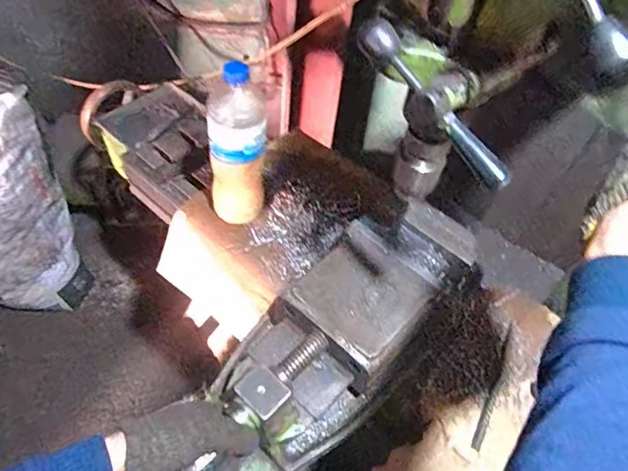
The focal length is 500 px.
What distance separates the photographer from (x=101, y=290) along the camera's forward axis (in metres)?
1.68

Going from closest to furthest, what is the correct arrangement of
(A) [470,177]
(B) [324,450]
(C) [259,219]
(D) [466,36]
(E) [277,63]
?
(D) [466,36]
(B) [324,450]
(C) [259,219]
(A) [470,177]
(E) [277,63]

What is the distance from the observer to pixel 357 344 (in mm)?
558

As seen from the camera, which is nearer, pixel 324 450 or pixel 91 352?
pixel 324 450

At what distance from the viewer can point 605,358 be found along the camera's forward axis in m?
0.22

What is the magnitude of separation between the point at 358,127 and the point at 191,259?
80.1 cm

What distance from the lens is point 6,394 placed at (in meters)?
1.52

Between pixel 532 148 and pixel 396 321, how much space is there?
1.836ft

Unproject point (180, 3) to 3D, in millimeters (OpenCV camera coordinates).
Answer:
(-415, -721, 1540)

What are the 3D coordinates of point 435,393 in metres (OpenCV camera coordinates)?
(0.155, 0.202, 0.640)

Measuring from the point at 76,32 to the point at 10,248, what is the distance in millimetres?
770

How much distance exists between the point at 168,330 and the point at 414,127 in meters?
1.35

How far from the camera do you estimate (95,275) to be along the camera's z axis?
1.75 metres

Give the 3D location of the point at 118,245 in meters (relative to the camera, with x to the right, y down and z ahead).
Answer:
(-0.685, 0.034, 1.735)

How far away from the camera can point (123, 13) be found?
158.8 cm

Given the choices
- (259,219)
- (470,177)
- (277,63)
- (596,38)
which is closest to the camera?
(596,38)

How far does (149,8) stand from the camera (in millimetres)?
1570

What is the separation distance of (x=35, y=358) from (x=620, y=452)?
69.21 inches

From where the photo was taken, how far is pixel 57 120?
162.8 centimetres

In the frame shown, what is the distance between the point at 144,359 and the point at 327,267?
121.6 centimetres

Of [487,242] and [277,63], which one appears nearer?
[487,242]

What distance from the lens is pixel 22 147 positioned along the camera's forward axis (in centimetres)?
121.6

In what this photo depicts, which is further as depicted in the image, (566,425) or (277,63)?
(277,63)
